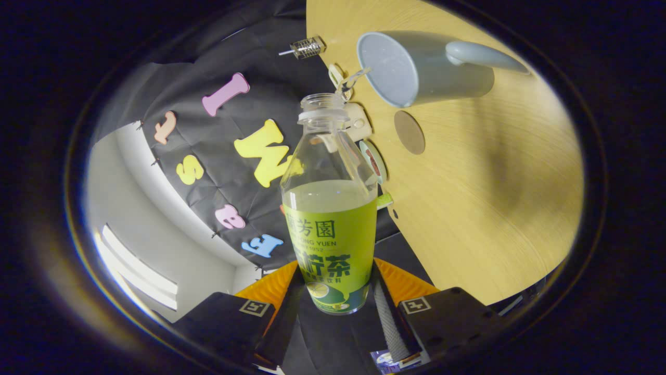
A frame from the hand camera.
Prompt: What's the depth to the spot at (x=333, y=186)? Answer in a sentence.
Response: The distance between the camera and the spot at (x=333, y=186) comes out to 8.5 centimetres.

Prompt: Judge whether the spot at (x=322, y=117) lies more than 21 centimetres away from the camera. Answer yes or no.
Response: No

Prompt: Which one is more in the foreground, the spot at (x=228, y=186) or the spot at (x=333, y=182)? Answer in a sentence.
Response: Of the spot at (x=333, y=182) and the spot at (x=228, y=186), the one nearer the lens is the spot at (x=333, y=182).

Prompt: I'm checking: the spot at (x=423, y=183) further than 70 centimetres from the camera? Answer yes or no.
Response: No

